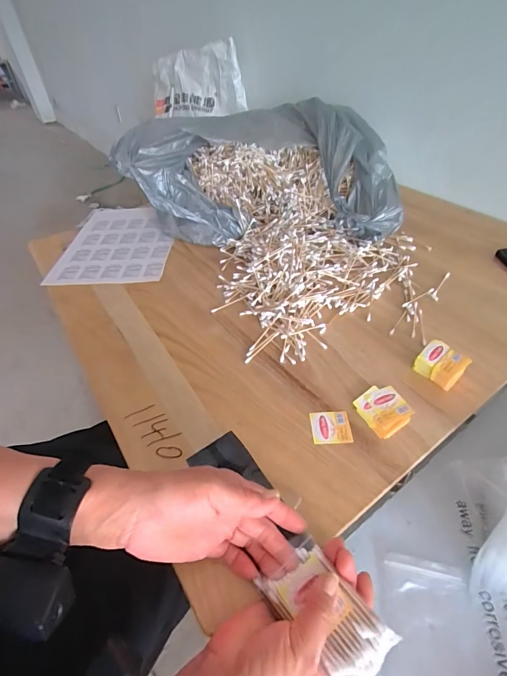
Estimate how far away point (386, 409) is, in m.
0.400
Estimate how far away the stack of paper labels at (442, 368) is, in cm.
42.8
